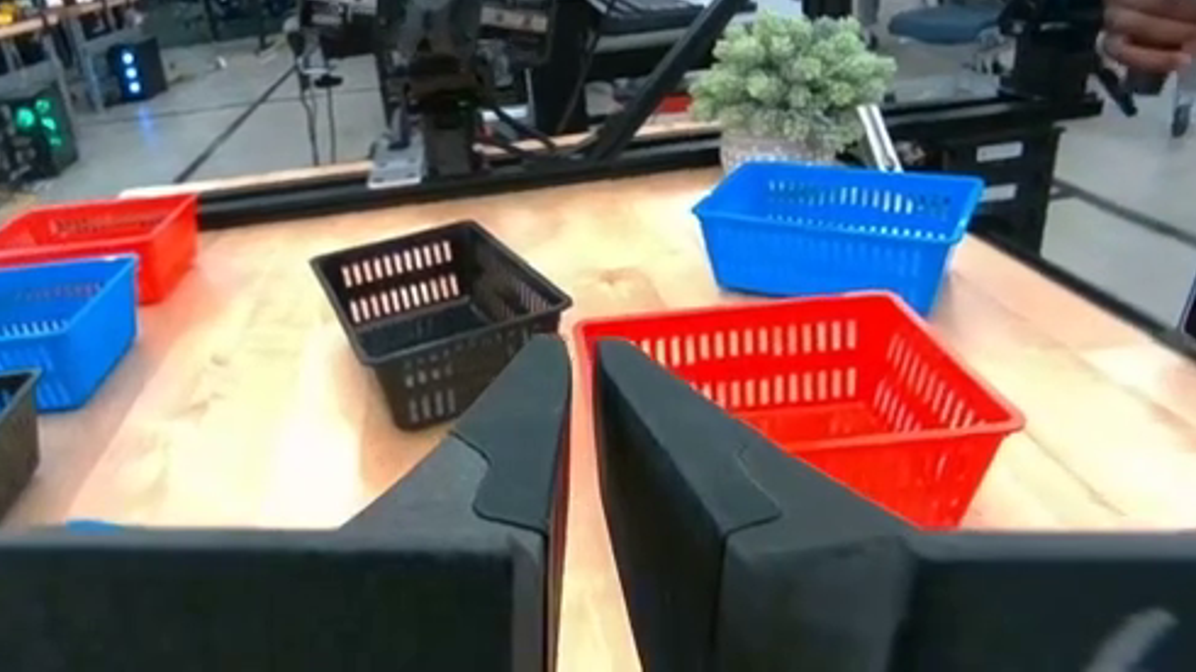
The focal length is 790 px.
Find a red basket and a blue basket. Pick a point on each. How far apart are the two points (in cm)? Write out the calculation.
Red basket: pixel (826, 368), depth ≈ 38.1 cm
Blue basket: pixel (817, 230), depth ≈ 45.5 cm
Difference in the image plane ≈ 7.3 cm
Depth difference = 45.5 − 38.1 = 7.4 cm
Total distance = √(difference in the image plane² + depth difference²) = √(7.3² + 7.4²) = 10.4 cm
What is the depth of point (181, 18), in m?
4.340
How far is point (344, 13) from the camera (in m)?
0.563
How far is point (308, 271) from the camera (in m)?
0.631
